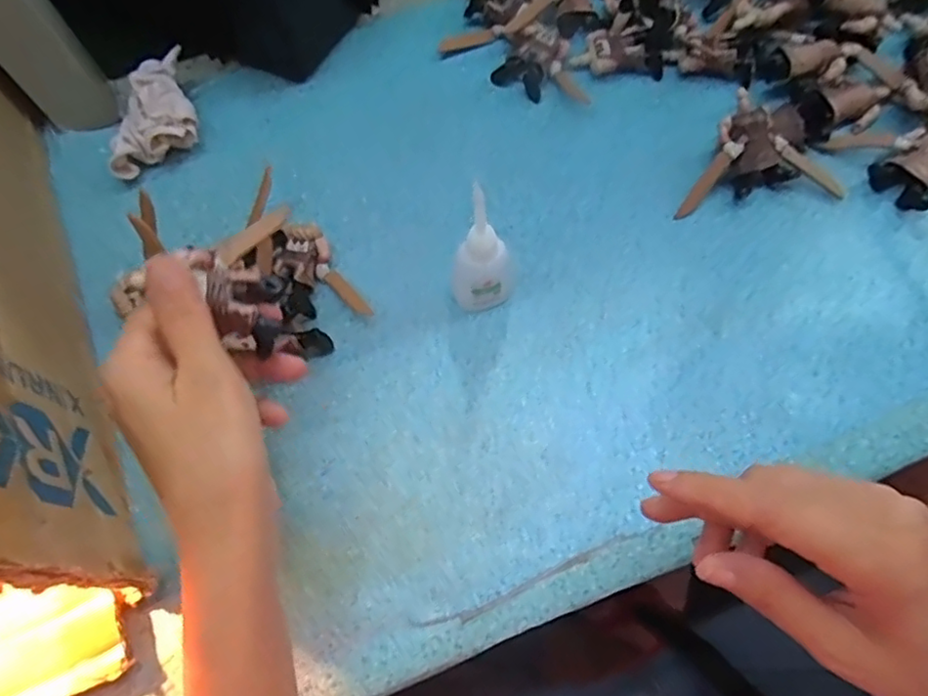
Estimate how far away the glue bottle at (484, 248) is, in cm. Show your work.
Edge pixels: (480, 186), (465, 310)
Physical span ≈ 6.6 cm
Apparent span = √((480 − 465)² + (310 − 186)²) = 125 px
Focal length ≈ 610 px
Distance from the camera = focal length × physical span ÷ apparent span = 610 × 6.6 ÷ 125 = 32.2 cm
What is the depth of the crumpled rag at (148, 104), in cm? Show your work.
Edge pixels: (179, 45), (121, 179)
Physical span ≈ 9.7 cm
Apparent span = √((179 − 121)² + (179 − 45)²) = 146 px
Distance from the camera = focal length × physical span ÷ apparent span = 610 × 9.7 ÷ 146 = 40.5 cm
